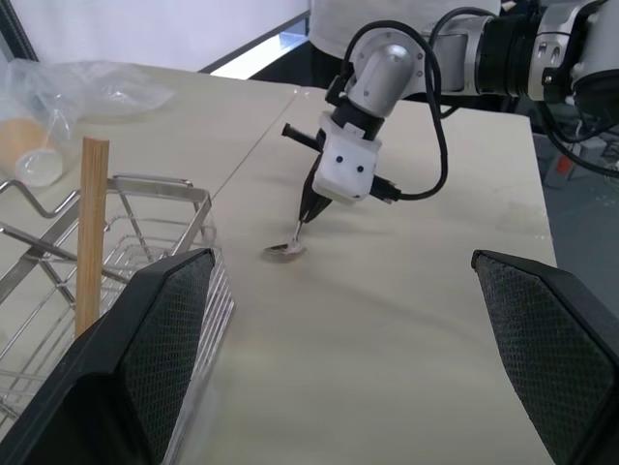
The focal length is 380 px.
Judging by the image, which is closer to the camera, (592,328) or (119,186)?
(592,328)

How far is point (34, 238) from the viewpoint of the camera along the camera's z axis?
0.21 m

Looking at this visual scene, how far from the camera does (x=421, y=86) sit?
31.6 centimetres

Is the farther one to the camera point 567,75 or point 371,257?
point 371,257

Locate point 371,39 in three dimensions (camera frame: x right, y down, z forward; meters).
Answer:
(0.051, -0.158, 0.306)

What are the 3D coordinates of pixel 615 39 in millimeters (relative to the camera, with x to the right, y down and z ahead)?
(193, -124, 237)

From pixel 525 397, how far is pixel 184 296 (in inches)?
2.94

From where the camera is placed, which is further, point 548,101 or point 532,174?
point 532,174

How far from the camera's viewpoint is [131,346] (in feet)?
0.20

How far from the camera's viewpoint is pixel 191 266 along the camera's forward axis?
0.09 metres

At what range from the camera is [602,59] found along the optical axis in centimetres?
24.1

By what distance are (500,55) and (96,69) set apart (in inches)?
23.01

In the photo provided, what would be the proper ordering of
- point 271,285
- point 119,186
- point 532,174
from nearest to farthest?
point 119,186 < point 271,285 < point 532,174

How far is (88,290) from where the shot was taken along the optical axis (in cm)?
16.0

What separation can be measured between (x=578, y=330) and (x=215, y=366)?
0.905 ft

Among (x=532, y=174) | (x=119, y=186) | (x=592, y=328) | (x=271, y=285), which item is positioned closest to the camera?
(x=592, y=328)

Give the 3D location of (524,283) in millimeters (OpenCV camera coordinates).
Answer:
(45, 10, 78)

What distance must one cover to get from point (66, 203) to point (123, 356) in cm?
21.6

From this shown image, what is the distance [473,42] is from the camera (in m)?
0.29

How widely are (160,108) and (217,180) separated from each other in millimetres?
247

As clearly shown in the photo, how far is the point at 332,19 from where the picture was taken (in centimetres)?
78.5

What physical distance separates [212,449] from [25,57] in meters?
0.86

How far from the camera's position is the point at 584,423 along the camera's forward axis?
62 millimetres
